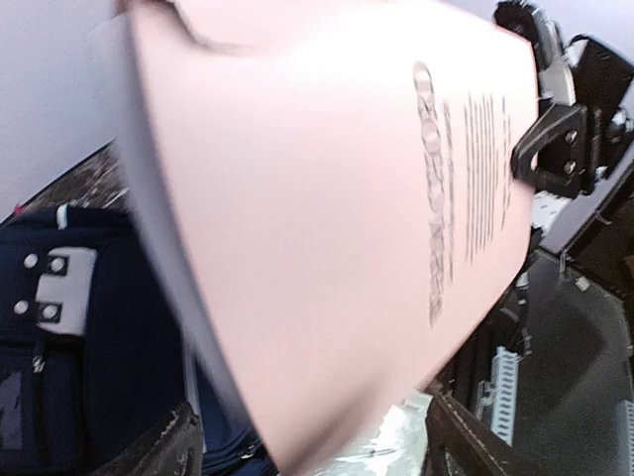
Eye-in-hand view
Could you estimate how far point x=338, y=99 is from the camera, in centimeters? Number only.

7.9

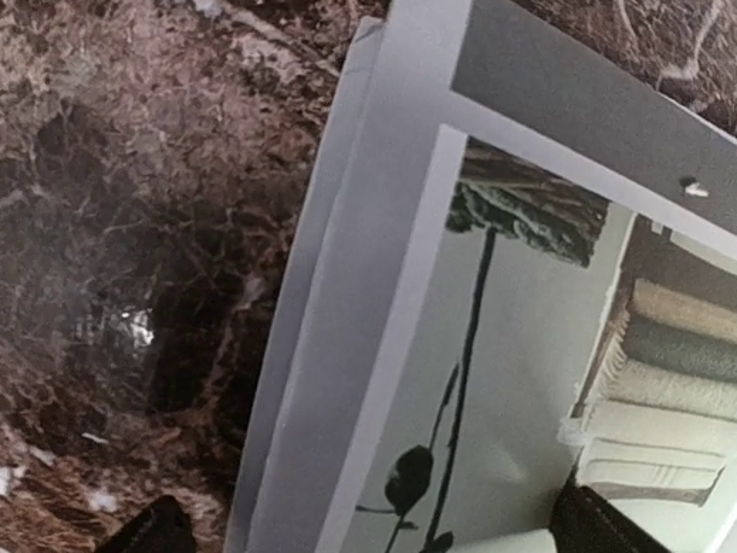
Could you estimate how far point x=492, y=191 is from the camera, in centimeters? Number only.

7.0

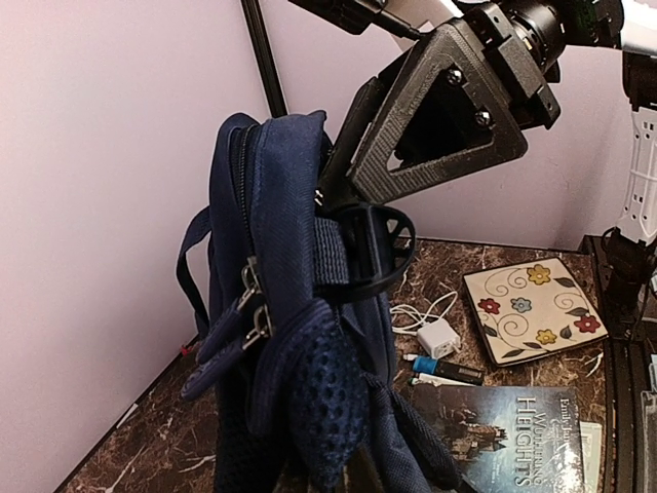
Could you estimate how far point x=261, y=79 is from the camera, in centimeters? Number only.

79.7

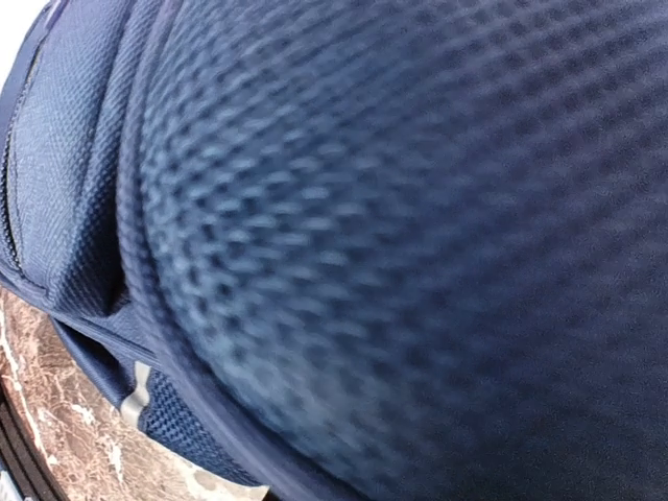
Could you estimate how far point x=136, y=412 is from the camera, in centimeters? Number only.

13.1

